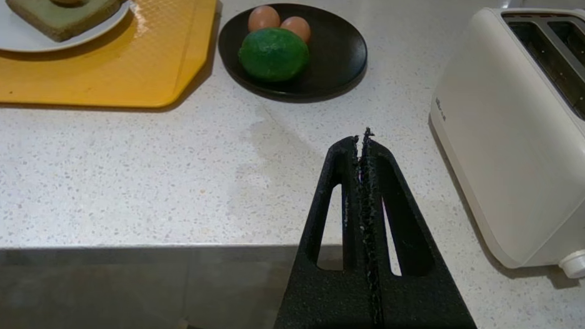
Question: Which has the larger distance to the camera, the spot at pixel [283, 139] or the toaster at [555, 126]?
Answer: the spot at pixel [283, 139]

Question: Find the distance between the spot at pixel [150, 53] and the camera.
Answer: 0.544m

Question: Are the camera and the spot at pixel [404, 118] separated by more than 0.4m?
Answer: yes

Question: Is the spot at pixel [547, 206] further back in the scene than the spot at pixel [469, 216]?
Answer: no

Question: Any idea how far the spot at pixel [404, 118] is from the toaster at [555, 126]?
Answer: 0.221m

